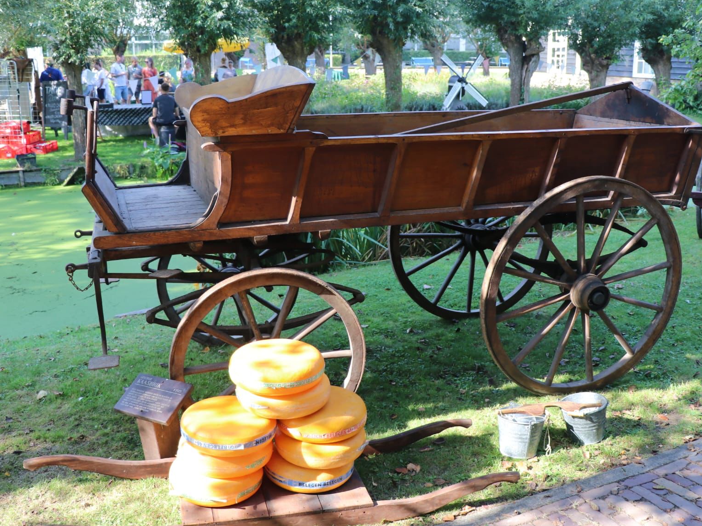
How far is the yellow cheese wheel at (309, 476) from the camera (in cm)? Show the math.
Opposite edges: (264, 469), (348, 478)
True size ≈ 35.7 cm
Size in pixels = √((348 − 264)² + (478 − 469)²) = 84 px
Focal length ≈ 730 px
Depth = focal length × true size ÷ size in pixels = 730 × 35.7 ÷ 84 = 310.3 cm
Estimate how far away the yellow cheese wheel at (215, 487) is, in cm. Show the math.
Opposite edges: (168, 476), (259, 488)
True size ≈ 37.0 cm
Size in pixels = √((259 − 168)² + (488 − 476)²) = 92 px
Depth = focal length × true size ÷ size in pixels = 730 × 37.0 ÷ 92 = 293.6 cm
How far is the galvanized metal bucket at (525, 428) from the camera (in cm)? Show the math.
Opposite edges: (522, 405), (522, 459)
True size ≈ 26.6 cm
Size in pixels = 459 − 405 = 54 px
Depth = focal length × true size ÷ size in pixels = 730 × 26.6 ÷ 54 = 359.6 cm
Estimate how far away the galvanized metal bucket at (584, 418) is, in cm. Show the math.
Opposite edges: (584, 392), (584, 445)
True size ≈ 26.7 cm
Size in pixels = 445 − 392 = 53 px
Depth = focal length × true size ÷ size in pixels = 730 × 26.7 ÷ 53 = 367.8 cm
